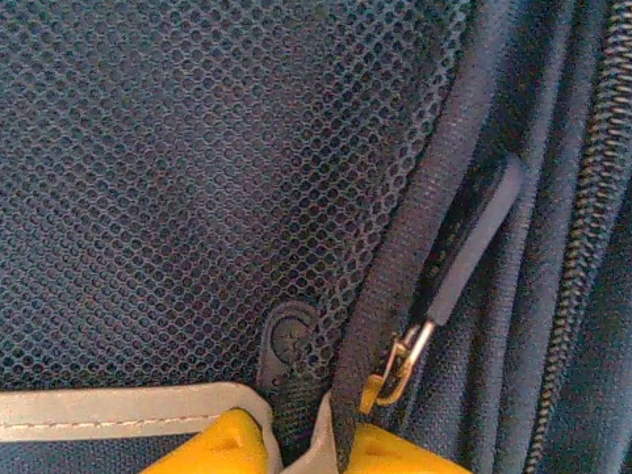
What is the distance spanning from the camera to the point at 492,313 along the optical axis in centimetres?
9.4

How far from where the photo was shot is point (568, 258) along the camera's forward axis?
0.308 ft

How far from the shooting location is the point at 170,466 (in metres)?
0.071

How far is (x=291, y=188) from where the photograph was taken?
89mm

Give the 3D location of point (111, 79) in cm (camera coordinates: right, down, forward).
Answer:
(-3.3, -2.5, 8.2)

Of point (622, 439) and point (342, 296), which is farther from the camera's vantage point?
point (622, 439)

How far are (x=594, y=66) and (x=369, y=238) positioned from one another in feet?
0.161

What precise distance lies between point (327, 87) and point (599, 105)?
46 millimetres

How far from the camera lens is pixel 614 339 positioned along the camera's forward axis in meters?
0.098

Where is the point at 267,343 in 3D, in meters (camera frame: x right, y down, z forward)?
(-0.009, 0.019, 0.090)

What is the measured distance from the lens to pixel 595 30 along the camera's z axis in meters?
0.089

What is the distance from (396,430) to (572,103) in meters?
0.065

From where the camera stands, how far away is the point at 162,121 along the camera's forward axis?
0.274ft

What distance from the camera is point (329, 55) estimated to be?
84 millimetres

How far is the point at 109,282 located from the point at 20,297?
0.016 m
